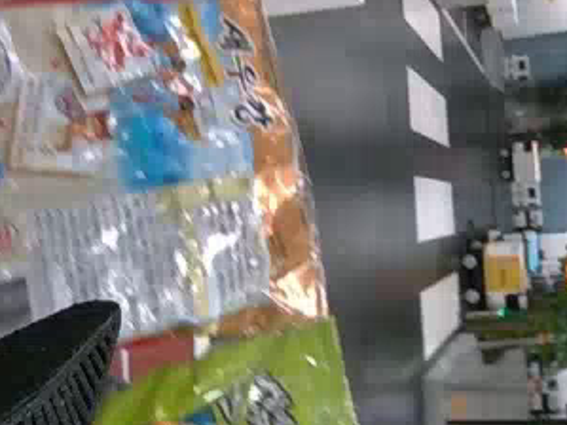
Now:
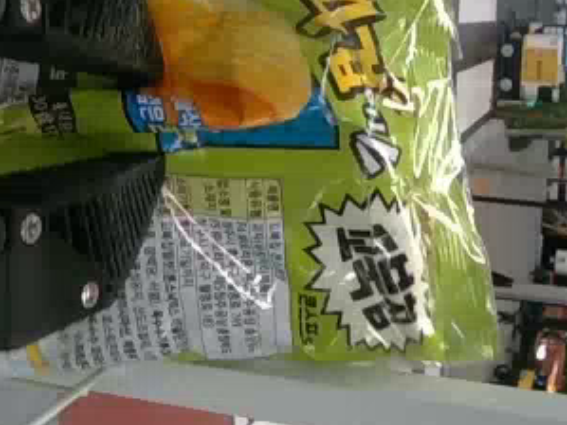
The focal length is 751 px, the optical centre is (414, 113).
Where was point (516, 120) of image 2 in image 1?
[487, 332]
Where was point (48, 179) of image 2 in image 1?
on the gripper
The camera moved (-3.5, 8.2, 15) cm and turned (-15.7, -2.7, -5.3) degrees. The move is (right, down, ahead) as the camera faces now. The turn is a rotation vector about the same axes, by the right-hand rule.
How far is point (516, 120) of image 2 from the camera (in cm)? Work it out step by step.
Same point in image 1: (487, 332)
Lens distortion: small
With the camera's turn undone = (487, 332) rotated by (15.7, 2.7, 5.3) degrees = (509, 128)
Shift in y = 128 - 120 = 8 px, too small to triangulate
Estimated depth: about 687.0 cm
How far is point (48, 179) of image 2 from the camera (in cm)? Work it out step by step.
Same point in image 1: it moves with the camera, so can't triangulate
Estimated depth: about 14.1 cm
